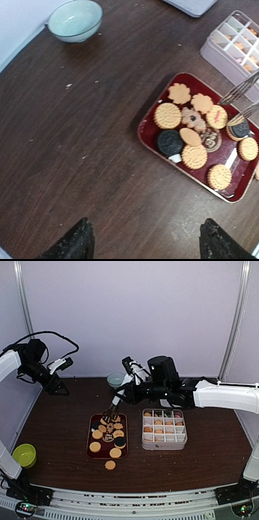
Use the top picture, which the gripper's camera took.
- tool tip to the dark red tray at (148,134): 231 millimeters.
